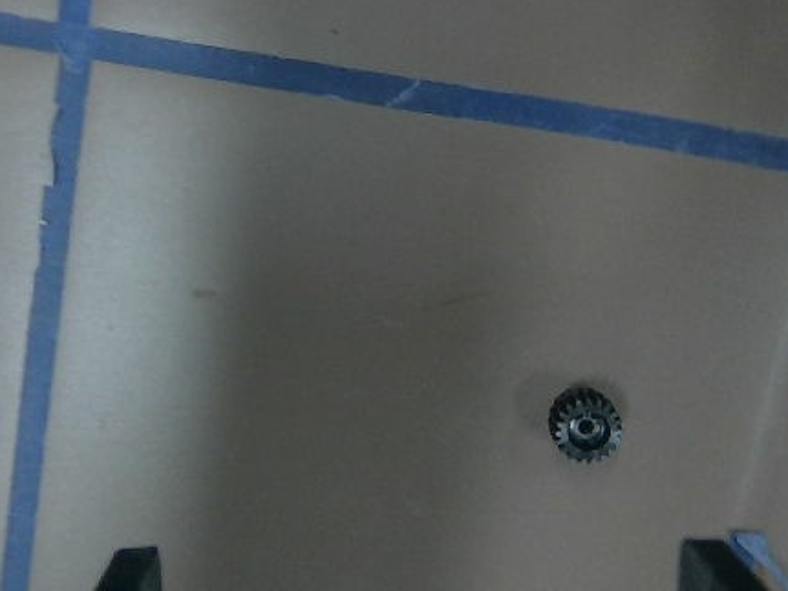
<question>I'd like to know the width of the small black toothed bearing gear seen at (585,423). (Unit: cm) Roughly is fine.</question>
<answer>2 centimetres</answer>
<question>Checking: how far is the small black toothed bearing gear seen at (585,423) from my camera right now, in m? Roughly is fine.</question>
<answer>0.27 metres</answer>
